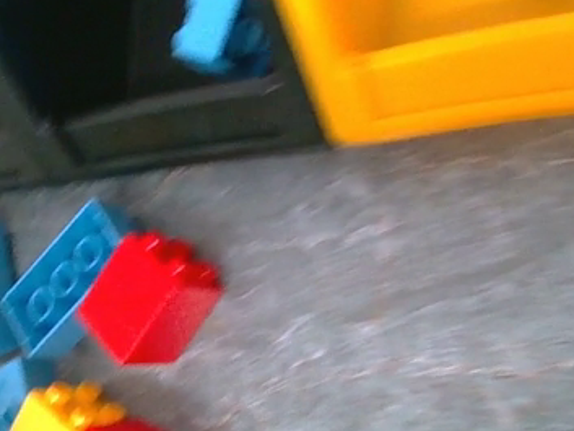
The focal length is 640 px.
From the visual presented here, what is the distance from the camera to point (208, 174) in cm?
26.6

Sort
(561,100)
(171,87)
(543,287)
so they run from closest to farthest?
1. (561,100)
2. (543,287)
3. (171,87)

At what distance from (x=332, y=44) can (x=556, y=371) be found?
0.394 feet

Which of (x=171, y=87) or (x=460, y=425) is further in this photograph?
(x=171, y=87)

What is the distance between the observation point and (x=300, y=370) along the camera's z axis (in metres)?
0.231

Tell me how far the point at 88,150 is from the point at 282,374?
0.372ft

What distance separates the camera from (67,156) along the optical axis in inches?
9.84

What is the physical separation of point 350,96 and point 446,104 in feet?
0.093

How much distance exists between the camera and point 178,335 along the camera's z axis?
24.6 centimetres

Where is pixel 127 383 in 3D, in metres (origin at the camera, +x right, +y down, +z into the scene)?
(-0.067, 0.071, 0.265)

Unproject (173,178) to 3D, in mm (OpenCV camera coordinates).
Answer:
(-49, -16, 275)

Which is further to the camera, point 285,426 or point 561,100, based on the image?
point 285,426

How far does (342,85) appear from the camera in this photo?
0.191 m

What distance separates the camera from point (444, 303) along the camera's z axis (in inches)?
8.33

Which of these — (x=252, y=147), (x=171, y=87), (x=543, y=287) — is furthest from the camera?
(x=171, y=87)

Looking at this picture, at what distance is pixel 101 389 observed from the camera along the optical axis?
10.67 inches

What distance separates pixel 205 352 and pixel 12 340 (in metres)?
0.099

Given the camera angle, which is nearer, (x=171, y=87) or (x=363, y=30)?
(x=363, y=30)

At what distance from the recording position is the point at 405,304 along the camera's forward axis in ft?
0.713

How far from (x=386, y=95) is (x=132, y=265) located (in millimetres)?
112

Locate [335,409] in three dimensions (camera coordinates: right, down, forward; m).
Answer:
(0.017, 0.069, 0.222)

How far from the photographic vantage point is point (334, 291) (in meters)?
0.231

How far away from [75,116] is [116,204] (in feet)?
0.178
